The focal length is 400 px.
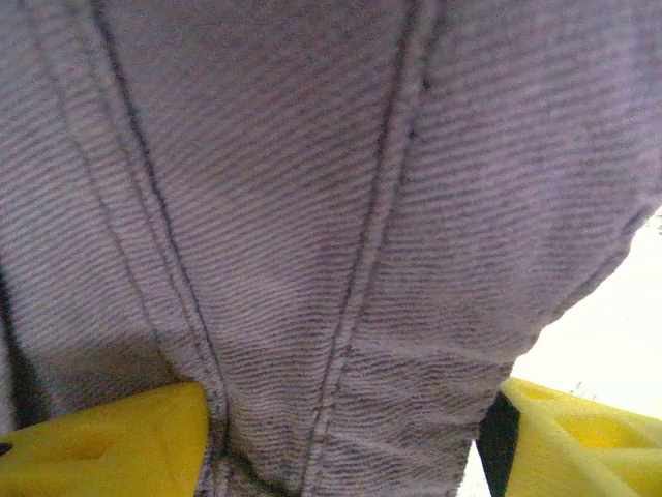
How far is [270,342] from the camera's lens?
0.08 m

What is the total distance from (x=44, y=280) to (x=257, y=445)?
5.5cm

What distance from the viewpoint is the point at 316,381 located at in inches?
3.06

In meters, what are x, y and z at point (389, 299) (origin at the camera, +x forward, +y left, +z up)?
(0.068, -0.009, -0.008)

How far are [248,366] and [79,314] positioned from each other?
0.113ft

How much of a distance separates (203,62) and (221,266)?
32 millimetres

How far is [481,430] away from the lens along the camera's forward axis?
0.283 feet

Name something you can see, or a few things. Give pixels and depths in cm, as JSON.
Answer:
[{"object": "purple towel", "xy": [310, 207], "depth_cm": 6.3}]

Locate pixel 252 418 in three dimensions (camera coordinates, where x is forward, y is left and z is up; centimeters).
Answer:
(8.7, 1.8, -3.7)

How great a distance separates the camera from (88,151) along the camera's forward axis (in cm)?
6.1

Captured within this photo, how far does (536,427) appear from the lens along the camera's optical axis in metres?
0.07

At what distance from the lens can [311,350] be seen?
0.07 m

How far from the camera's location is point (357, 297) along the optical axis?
67 millimetres

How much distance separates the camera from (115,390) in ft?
0.29

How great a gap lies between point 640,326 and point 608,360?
0.01 metres

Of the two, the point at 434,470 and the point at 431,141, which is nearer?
the point at 431,141

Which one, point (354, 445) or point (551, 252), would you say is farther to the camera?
point (354, 445)

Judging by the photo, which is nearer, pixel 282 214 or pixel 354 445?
pixel 282 214
